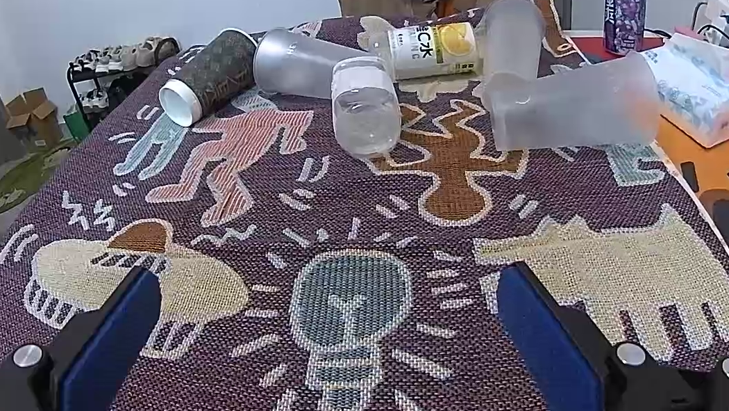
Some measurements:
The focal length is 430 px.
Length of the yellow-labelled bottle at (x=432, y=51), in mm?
121 mm

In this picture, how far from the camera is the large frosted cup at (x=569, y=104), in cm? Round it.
33 cm

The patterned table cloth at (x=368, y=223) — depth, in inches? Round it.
13 in

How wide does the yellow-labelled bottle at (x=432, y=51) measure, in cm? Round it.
6 cm

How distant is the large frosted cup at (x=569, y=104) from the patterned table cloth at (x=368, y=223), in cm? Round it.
21 cm

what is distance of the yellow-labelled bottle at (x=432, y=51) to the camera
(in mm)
489 mm

